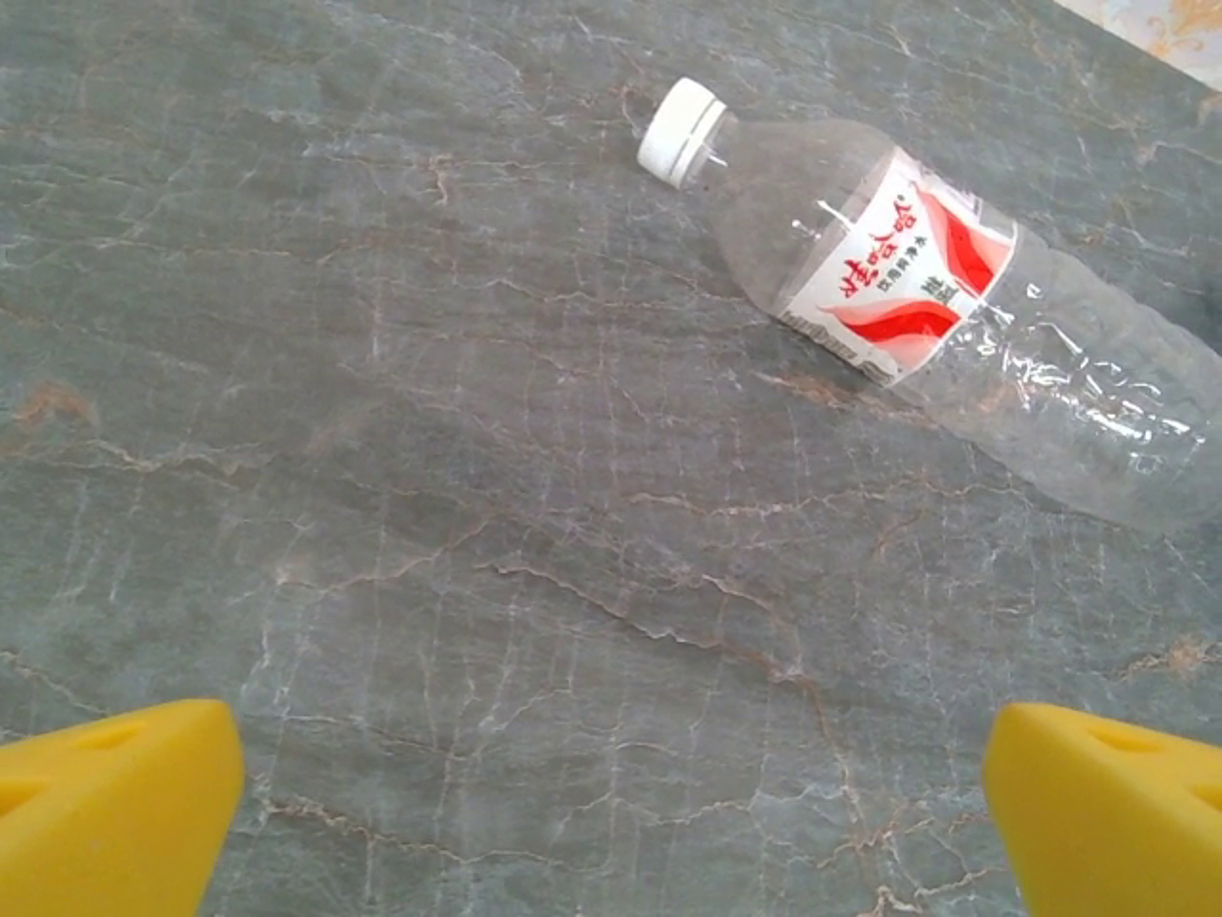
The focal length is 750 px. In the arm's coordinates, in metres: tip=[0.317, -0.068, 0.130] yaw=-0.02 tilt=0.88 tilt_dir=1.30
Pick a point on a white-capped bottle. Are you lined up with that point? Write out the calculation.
White-capped bottle: at (986, 325)
Where the gripper would land, going straight down: (486, 757)
Gap right in the image ≈ 0.139 m
Gap up in the image ≈ 0.124 m
Image right, in the arm's axes = (cos(yaw), sin(yaw)) = (cos(-0.02), sin(-0.02)) = (1.000, -0.020)
Image up, in the arm's axes = (-sin(yaw), cos(yaw)) = (0.020, 1.000)
Move = gap right × image right + gap up × image up = 0.139 × (1.000, -0.020) + 0.124 × (0.020, 1.000) = (0.141, 0.121) m
Goal = tip + move = (0.317, -0.068) + (0.141, 0.121) = (0.458, 0.053) m
Length of the move = √(0.141² + 0.121²) = 0.186 m
Lined up (within 0.02 m)? 0.186 ≥ 0.02, so no
